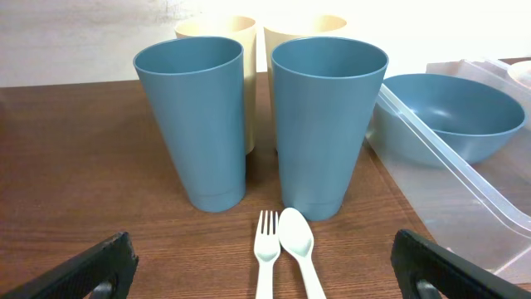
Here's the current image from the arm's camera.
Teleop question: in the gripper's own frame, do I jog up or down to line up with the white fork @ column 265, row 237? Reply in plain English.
In the gripper's frame, pointing straight at the white fork @ column 265, row 237 requires the gripper to move down.
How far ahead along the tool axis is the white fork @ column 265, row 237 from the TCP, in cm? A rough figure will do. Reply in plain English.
Along the tool axis, the white fork @ column 265, row 237 sits beyond the tool tip by 13cm.
